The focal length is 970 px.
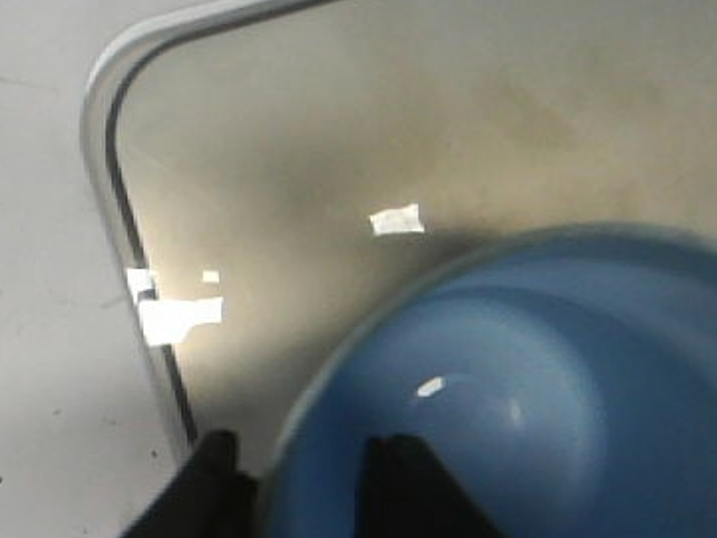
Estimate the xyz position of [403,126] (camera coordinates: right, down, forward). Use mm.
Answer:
(8, -27, 185)

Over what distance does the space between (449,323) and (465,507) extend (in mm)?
86

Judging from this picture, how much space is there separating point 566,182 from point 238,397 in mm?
75

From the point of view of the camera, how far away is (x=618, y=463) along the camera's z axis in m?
0.18

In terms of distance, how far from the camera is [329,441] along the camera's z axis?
181 millimetres

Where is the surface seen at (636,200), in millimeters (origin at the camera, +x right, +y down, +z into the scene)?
(53, -13, 189)

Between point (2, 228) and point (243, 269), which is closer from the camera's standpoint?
point (243, 269)

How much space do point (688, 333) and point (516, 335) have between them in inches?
1.25

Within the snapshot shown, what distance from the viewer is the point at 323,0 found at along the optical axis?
0.600 ft

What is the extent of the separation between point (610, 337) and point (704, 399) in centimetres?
2.0

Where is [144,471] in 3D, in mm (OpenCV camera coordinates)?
(-48, 46, 218)

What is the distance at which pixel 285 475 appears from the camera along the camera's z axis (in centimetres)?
16.3

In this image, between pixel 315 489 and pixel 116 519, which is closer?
pixel 315 489

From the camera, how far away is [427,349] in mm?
188

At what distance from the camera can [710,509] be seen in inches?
6.43

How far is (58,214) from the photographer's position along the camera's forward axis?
0.22m

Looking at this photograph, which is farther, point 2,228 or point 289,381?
point 2,228

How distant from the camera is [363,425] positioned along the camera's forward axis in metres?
0.19

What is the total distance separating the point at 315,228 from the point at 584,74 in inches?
2.31

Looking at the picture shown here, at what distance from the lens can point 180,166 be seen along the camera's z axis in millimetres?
181

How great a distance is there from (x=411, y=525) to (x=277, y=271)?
0.289ft
